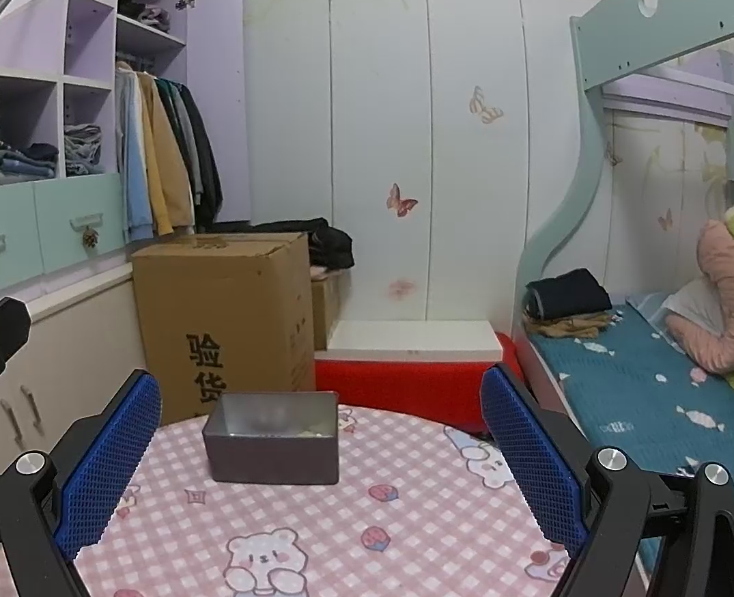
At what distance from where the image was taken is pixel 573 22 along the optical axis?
1319mm

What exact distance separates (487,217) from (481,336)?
47.4 centimetres

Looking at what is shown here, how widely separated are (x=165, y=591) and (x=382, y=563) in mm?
193

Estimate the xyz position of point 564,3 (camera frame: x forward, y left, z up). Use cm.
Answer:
(133.1, -89.4, 120.8)

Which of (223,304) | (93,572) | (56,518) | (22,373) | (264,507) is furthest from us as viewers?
(223,304)

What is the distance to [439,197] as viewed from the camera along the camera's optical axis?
1.644 meters

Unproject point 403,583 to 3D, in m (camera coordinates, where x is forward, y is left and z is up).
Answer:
(0.306, -0.039, -0.247)

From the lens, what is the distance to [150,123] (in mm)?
1151

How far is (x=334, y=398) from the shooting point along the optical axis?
0.511m

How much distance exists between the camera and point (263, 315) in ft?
3.449

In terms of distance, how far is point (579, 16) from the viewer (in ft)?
4.395

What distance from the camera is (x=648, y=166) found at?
148.8cm

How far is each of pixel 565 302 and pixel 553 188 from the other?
48.2 cm

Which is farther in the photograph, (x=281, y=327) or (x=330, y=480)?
(x=281, y=327)

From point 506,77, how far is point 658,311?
3.733ft

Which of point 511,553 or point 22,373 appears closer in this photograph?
point 511,553

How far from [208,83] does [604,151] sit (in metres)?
1.676

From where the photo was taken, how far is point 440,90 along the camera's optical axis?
151.4cm

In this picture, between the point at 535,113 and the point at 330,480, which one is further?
the point at 535,113

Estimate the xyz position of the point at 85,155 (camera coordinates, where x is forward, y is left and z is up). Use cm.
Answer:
(102.4, 85.0, 42.6)

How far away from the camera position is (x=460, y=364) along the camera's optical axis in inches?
58.26

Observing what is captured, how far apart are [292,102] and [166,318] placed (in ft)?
3.360

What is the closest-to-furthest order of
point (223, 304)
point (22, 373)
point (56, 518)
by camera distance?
1. point (56, 518)
2. point (22, 373)
3. point (223, 304)
